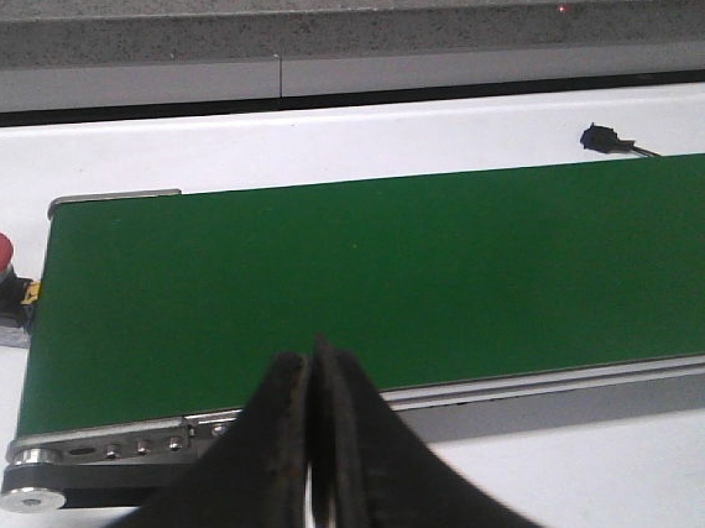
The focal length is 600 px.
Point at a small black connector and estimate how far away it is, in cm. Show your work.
Pixel: (599, 137)
Opposite edges: (582, 134), (657, 153)
Size in the image = sqrt((657 - 582)**2 + (153 - 134)**2) = 77 px
True size ~ 6.6 cm
Depth = focal length * true size / size in the image = 600 * 6.6 / 77 = 51.4 cm
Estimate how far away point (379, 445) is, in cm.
8.1
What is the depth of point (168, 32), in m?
0.476
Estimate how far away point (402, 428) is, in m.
0.086
